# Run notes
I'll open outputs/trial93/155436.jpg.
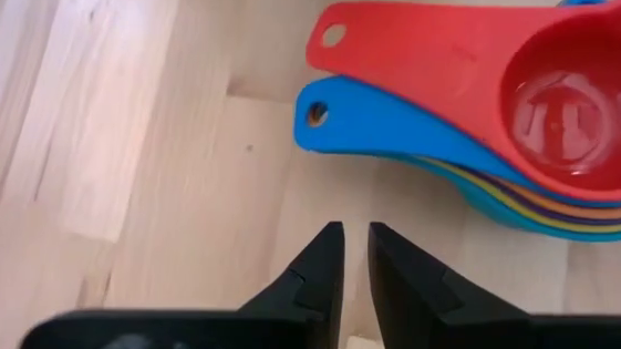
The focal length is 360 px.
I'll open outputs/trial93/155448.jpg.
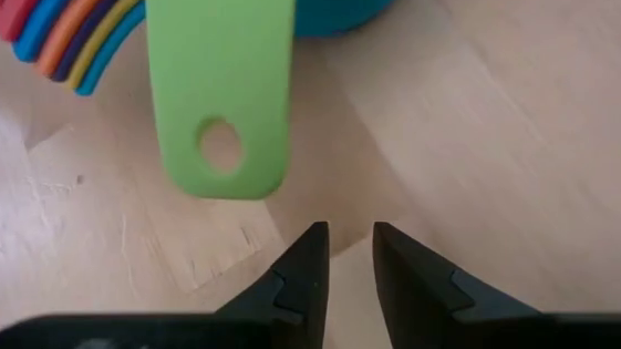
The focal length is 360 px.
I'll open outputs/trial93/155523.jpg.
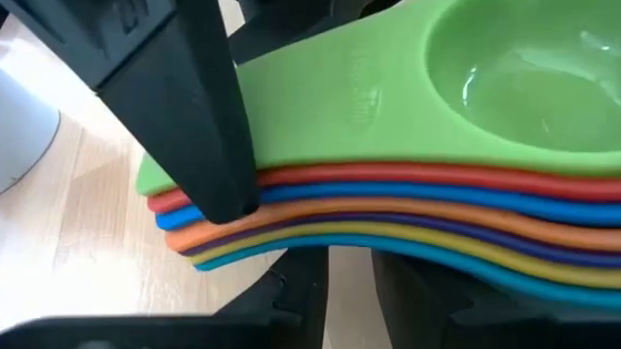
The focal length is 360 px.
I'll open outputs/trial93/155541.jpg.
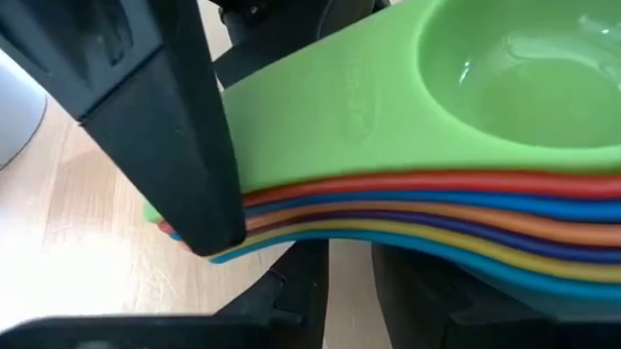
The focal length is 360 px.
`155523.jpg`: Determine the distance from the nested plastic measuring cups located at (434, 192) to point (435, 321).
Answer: It comes to 24 mm.
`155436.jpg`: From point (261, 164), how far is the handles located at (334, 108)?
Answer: 82 mm
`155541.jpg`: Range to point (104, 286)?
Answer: I'd say 163 mm.
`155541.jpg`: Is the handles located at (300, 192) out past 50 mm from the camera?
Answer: yes
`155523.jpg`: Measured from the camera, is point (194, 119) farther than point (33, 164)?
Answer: no
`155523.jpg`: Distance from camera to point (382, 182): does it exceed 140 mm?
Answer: no
